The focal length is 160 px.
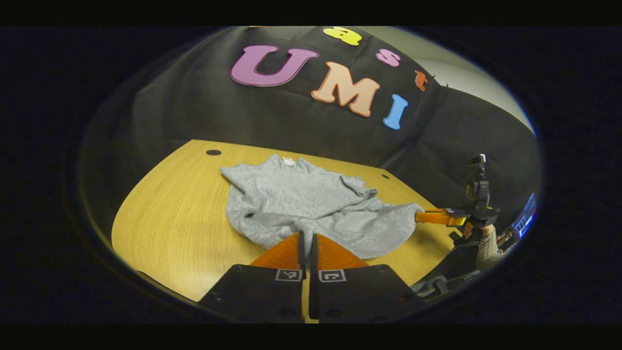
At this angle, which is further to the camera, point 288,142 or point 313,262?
point 288,142

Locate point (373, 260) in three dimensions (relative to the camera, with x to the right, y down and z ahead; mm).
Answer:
(116, 173, 231)

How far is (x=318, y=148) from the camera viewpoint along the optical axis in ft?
2.566

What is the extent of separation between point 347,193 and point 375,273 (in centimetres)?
41.9

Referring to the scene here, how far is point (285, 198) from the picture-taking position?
13.74 inches

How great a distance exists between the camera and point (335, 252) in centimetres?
10.3

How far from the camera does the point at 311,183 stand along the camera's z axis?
469 mm

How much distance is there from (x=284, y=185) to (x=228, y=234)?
20.7 centimetres

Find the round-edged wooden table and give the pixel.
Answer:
[165, 214]

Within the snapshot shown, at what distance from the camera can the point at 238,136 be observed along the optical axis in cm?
61.7

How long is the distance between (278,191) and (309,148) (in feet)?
1.522

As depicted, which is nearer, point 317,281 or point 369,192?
point 317,281

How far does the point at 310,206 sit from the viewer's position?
0.353m

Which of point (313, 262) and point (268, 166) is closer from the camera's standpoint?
point (313, 262)

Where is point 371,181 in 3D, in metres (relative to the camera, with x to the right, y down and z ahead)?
(0.297, 0.019, 0.716)

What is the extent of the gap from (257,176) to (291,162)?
224 millimetres

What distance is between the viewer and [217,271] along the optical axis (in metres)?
0.140

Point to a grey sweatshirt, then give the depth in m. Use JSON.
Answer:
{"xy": [311, 199], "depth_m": 0.380}

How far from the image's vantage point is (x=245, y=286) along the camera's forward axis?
5.2cm
